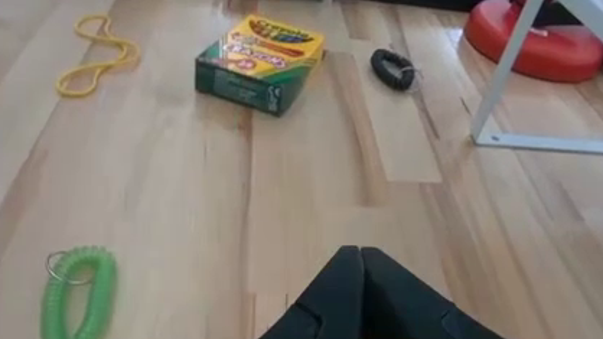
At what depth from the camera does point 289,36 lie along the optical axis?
0.403 metres

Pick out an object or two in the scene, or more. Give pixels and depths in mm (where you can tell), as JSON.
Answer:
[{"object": "coiled green band", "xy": [78, 300]}, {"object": "crayon box", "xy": [260, 62], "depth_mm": 363}]

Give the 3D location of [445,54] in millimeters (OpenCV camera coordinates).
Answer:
(149, -119, 479)

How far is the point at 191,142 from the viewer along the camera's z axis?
328mm

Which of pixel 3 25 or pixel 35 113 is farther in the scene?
pixel 3 25

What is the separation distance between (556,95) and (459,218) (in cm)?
22.7

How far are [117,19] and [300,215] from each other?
0.934 ft

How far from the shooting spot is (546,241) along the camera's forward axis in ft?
0.973

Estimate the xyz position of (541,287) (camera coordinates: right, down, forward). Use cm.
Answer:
(14.3, 7.0, 26.8)

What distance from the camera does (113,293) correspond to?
0.768ft

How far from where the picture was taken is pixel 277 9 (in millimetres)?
506

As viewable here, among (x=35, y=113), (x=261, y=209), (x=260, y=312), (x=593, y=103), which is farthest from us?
(x=593, y=103)

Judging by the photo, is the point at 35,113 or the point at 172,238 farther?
the point at 35,113

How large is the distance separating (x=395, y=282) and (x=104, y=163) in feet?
0.859

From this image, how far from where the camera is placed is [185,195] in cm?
29.0

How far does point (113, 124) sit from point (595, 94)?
17.60 inches

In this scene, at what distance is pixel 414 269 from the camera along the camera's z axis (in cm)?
26.7

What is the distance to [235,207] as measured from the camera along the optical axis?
288mm
